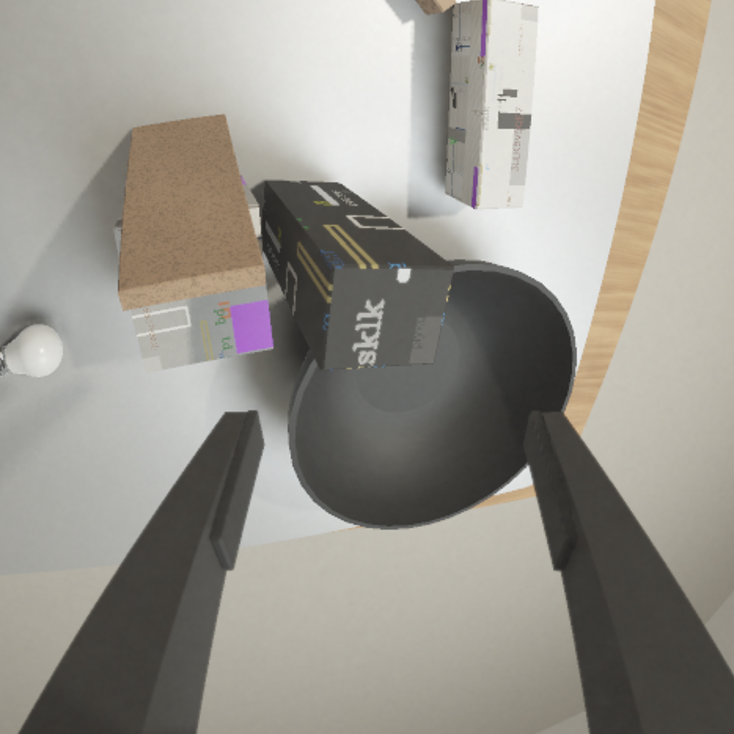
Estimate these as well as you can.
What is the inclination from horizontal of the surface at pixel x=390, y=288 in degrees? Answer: approx. 0°
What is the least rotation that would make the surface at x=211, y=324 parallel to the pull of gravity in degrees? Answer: approx. 90°
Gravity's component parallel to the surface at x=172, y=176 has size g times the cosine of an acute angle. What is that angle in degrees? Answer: approx. 18°
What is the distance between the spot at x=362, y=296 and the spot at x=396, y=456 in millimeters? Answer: approx. 199 millimetres
